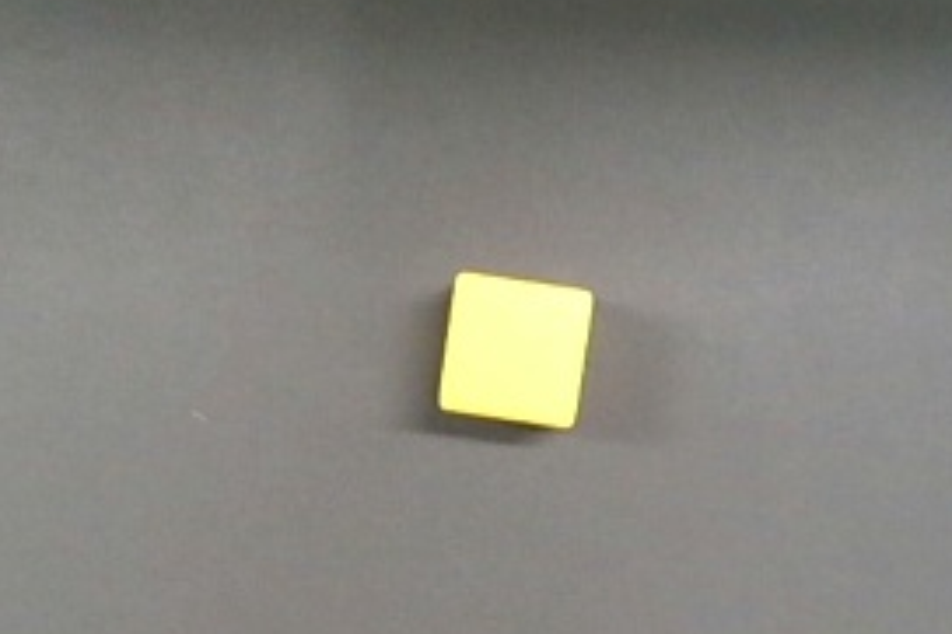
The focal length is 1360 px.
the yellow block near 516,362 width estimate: 52 mm
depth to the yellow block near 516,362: 488 mm
